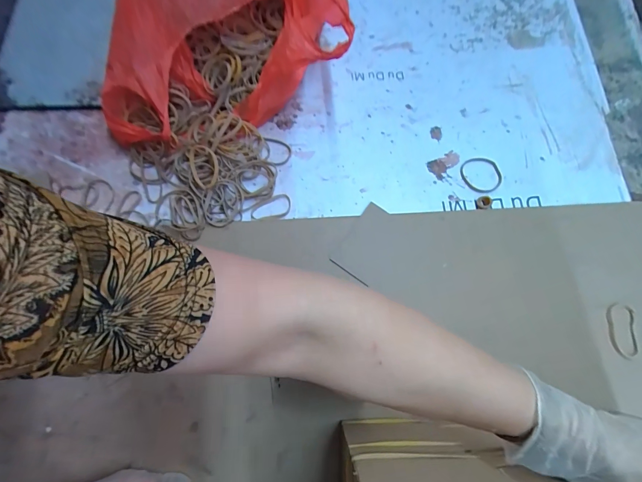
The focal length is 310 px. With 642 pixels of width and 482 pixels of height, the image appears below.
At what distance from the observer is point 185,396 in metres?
0.384

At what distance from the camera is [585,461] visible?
0.691 ft

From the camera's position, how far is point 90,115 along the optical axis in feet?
1.599

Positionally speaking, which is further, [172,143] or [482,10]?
[482,10]

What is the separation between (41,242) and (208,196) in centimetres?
32.7

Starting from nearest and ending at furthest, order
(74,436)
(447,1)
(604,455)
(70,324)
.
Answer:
(70,324) → (604,455) → (74,436) → (447,1)

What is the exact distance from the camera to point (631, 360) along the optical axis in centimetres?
40.5

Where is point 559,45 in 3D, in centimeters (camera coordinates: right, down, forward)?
(41.7, -34.1, 54.1)

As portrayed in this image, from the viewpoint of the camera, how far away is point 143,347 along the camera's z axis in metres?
0.149

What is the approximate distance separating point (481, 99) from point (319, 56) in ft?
0.994

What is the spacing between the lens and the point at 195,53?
451 millimetres

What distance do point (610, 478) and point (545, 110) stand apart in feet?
1.692

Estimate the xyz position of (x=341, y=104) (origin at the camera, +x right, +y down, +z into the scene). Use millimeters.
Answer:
(34, -224, 511)

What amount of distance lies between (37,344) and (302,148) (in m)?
0.414

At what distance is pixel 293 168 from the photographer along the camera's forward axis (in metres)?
0.481

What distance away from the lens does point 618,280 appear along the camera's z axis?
0.428 m

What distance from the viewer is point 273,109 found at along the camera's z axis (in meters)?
0.473

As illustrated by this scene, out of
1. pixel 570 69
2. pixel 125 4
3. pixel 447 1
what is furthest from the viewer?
pixel 447 1

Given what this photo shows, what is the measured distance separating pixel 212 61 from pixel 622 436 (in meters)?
0.597

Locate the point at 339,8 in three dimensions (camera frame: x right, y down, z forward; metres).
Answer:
(0.028, -0.341, 0.456)

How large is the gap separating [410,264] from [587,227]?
26.0cm

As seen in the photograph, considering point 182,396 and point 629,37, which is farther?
point 629,37

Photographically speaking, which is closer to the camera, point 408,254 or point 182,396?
point 182,396
